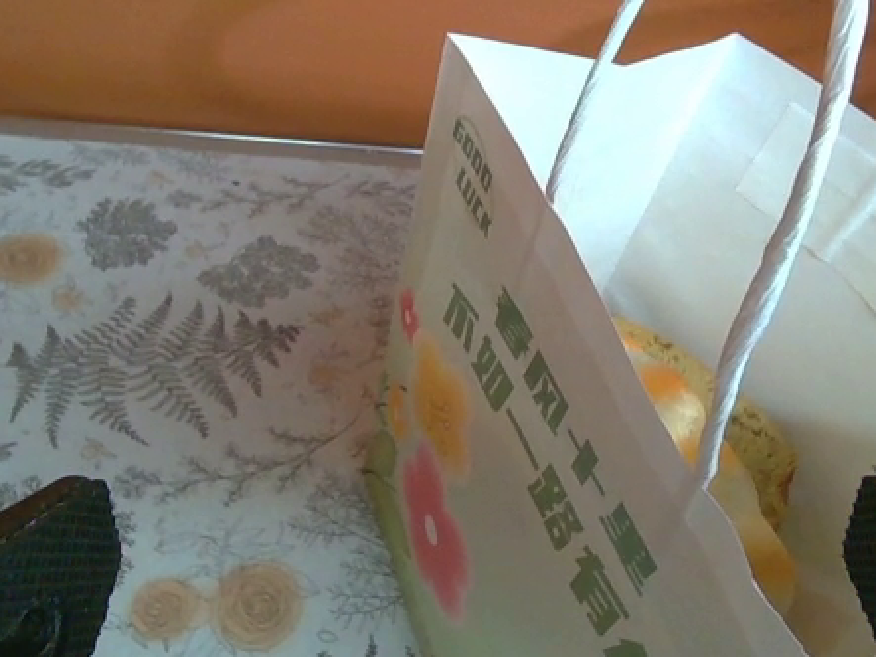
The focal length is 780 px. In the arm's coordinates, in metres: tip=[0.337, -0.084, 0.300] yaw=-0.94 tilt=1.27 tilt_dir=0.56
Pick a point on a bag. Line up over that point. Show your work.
Bag: at (578, 584)
Where the gripper would land: below the image
Error right in the image ≈ 0.051 m
Error up in the image ≈ 0.039 m
Image right, in the arm's axes = (cos(yaw), sin(yaw)) = (cos(-0.94), sin(-0.94)) = (0.590, -0.808)
Image up, in the arm's axes = (-sin(yaw), cos(yaw)) = (0.808, 0.590)
Move = error right × image right + error up × image up = 0.051 × (0.590, -0.808) + 0.039 × (0.808, 0.590) = (0.062, -0.018) m
Goal = tip + move = (0.337, -0.084) + (0.062, -0.018) = (0.399, -0.102) m
Distance to move = √(0.062² + (-0.018)²) = 0.065 m
Lined up before the move (within 0.02 m)? 0.065 ≥ 0.02, so no
